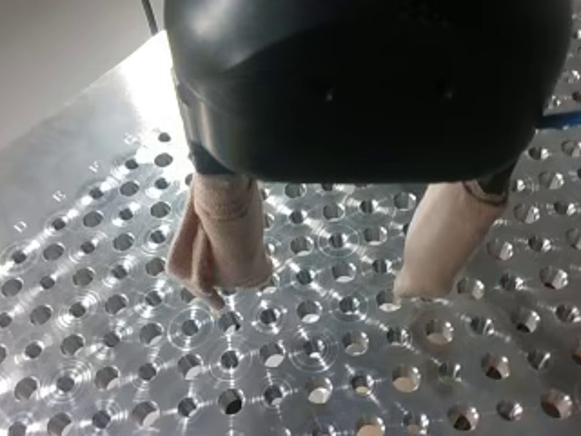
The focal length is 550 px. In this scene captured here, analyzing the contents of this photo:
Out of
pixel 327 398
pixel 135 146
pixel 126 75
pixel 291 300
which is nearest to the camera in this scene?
pixel 327 398

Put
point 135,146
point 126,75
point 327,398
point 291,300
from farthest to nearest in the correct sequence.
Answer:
point 126,75 > point 135,146 > point 291,300 > point 327,398

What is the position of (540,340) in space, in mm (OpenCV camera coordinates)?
(81, 40, 176)

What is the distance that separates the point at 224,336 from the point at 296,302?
0.028m

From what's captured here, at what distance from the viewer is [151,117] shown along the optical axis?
267mm

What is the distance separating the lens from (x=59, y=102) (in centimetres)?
28.3

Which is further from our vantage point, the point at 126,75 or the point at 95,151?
the point at 126,75

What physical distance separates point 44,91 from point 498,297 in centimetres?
24.1

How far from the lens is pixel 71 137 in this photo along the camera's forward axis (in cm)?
26.6

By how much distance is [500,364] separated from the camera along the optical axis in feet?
0.571

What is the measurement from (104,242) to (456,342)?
14.1 centimetres

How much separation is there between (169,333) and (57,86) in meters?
0.164

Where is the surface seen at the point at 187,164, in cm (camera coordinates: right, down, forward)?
(-4.5, -2.4, 24.5)

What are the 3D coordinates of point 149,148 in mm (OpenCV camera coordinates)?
(-64, -32, 254)

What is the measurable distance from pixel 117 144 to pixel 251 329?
0.390 feet

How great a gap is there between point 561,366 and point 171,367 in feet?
0.416

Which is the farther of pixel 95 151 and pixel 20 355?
pixel 95 151

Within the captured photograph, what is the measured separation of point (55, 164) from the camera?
0.256 m

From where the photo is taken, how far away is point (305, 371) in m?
0.181

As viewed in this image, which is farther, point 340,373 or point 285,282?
point 285,282

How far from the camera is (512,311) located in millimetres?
183

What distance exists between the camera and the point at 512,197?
0.694 feet

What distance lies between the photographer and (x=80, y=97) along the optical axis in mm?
281
